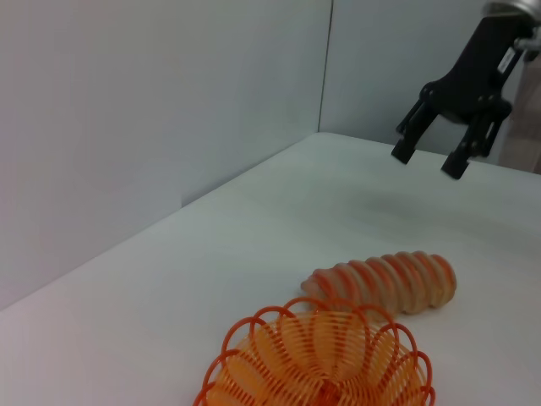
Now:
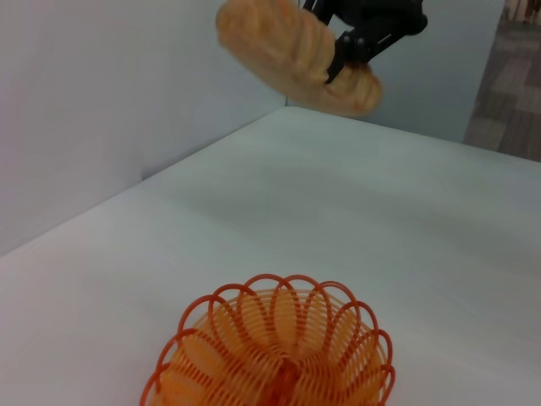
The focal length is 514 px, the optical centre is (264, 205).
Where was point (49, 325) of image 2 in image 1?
[99, 346]
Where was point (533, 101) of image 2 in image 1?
out of view
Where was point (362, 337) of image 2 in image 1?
[401, 358]
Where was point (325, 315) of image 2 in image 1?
[363, 337]
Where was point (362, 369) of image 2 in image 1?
[401, 390]
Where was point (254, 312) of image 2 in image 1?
[293, 334]
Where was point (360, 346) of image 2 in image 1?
[399, 368]
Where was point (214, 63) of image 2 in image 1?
[249, 93]
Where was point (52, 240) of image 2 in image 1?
[100, 265]
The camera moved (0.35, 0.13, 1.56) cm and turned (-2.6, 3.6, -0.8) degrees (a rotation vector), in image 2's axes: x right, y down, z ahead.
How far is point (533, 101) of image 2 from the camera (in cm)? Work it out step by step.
Match in image 1: out of view, so can't triangulate
Depth ≈ 278.0 cm
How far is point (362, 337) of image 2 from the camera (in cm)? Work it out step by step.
Match in image 1: (401, 358)
Lens distortion: small
Corrected for the turn = (401, 358) rotated by (2.6, -3.6, 0.8) degrees = (364, 333)
Shift in y = 333 − 337 = -4 px, too small to triangulate
Depth ≈ 34.1 cm
